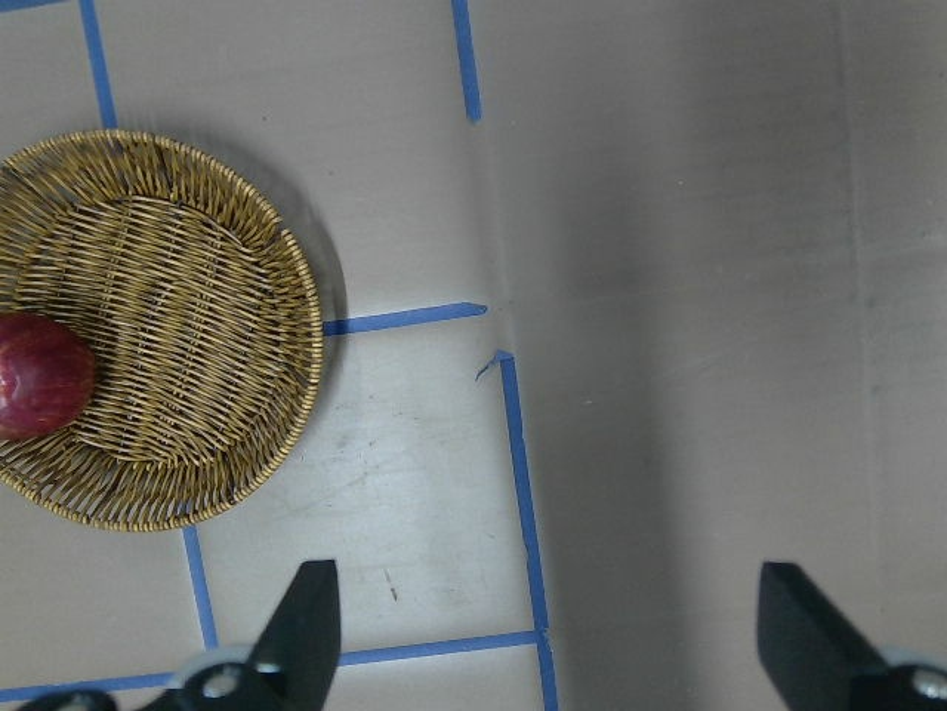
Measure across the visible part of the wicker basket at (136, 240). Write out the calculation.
Physical size: about 24.6 cm
Edge pixels: (161, 138), (161, 529)
Size in the image = 529 - 138 = 391 px
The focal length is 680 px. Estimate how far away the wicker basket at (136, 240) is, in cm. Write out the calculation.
Depth = focal length * physical size / size in the image = 680 * 24.6 / 391 = 42.8 cm
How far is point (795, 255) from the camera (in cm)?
45.0
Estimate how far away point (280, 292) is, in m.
0.451
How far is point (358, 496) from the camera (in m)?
0.474
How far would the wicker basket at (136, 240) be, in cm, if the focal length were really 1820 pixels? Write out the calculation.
Depth = focal length * physical size / size in the image = 1820 * 24.6 / 391 = 114.5 cm
